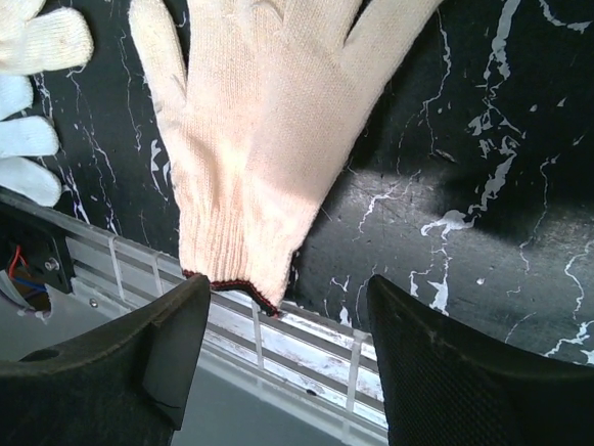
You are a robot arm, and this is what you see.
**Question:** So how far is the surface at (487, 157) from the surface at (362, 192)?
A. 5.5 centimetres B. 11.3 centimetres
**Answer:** A.

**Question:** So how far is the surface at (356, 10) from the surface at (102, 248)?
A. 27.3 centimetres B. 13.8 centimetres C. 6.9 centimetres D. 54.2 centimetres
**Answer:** A.

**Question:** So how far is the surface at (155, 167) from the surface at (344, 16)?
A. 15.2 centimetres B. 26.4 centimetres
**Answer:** A.

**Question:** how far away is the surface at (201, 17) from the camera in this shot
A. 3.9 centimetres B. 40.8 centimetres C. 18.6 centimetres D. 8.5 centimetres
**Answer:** C.

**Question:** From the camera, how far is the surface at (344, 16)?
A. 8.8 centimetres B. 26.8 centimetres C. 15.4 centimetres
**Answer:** C.

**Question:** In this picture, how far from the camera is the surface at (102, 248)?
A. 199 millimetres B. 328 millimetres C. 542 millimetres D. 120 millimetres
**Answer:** B.

